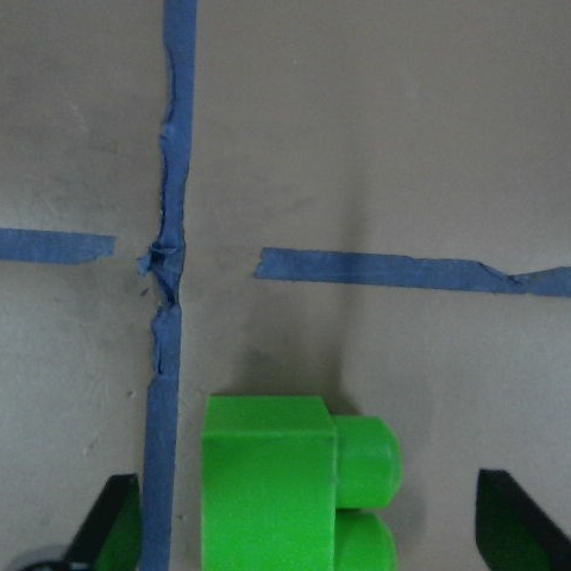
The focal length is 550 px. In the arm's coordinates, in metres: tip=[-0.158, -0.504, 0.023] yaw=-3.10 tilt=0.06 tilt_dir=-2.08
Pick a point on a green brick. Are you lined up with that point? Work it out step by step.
Green brick: at (278, 481)
Where the gripper would land: (304, 484)
Gap right in the picture ≈ -0.008 m
Gap up in the picture ≈ 0.004 m
Picture right, in the arm's axes = (cos(yaw), sin(yaw)) = (cos(-3.10), sin(-3.10)) = (-0.999, -0.042)
Picture up, in the arm's axes = (-sin(yaw), cos(yaw)) = (0.042, -0.999)
Move = gap right × picture right + gap up × picture up = -0.008 × (-0.999, -0.042) + 0.004 × (0.042, -0.999) = (0.008, -0.004) m
Target = tip + move = (-0.158, -0.504) + (0.008, -0.004) = (-0.150, -0.508) m
Distance to move = √(0.008² + (-0.004)²) = 0.009 m
Lined up (within 0.02 m)? 0.009 < 0.02, so yes
